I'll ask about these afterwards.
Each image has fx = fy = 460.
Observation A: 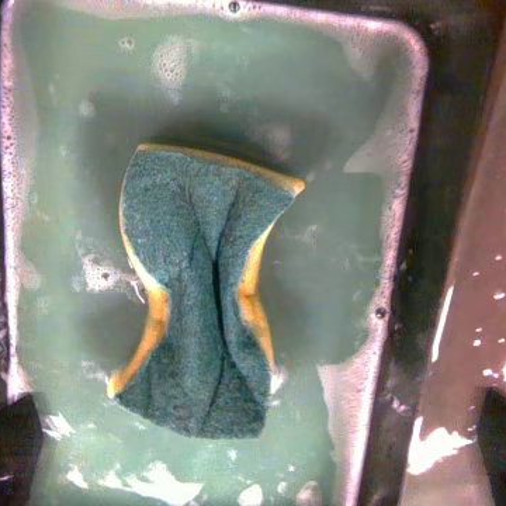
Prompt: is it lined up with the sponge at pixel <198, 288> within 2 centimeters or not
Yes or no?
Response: No.

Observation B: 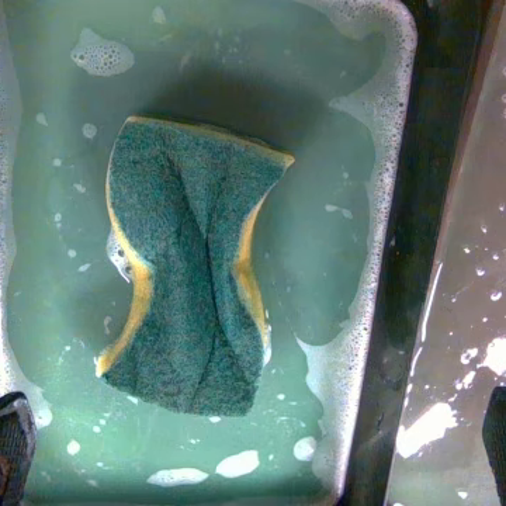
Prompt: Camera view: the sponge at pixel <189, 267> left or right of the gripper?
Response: left

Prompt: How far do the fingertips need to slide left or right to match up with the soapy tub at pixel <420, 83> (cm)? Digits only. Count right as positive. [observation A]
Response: 6.9

